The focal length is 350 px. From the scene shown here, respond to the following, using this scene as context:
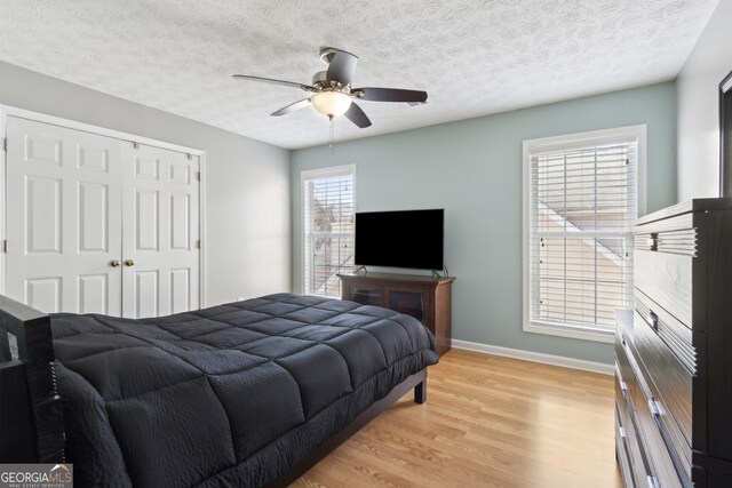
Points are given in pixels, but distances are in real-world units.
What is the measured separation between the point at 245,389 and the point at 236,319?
1100 mm

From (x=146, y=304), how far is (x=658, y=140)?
16.5ft

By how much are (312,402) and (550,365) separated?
2808mm

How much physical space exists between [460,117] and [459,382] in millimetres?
2739

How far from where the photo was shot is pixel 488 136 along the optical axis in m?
3.79

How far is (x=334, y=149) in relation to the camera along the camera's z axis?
4945 mm

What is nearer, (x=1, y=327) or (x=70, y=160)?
(x=1, y=327)

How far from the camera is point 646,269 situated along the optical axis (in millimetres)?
1247

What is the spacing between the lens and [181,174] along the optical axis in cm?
393

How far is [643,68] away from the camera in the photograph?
274 centimetres

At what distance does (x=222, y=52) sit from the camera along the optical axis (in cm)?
256

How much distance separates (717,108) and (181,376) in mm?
3055

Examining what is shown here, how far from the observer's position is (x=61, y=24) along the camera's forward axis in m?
2.24

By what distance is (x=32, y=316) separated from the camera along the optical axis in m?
0.71

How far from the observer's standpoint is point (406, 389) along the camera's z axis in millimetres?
2389

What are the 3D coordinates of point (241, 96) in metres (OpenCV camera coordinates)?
(-1.18, -1.41, 3.35)

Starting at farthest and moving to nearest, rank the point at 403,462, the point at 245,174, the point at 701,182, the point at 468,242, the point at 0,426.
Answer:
1. the point at 245,174
2. the point at 468,242
3. the point at 701,182
4. the point at 403,462
5. the point at 0,426

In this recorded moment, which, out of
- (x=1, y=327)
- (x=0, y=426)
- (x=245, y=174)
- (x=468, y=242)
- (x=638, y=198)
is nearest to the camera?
(x=0, y=426)

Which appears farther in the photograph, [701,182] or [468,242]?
[468,242]

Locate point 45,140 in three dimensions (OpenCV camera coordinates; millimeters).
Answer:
(-2685, -871, 2936)

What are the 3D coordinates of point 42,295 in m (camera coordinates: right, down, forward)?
(-2.70, 0.43, 2.93)

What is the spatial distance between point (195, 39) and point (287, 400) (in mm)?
2413
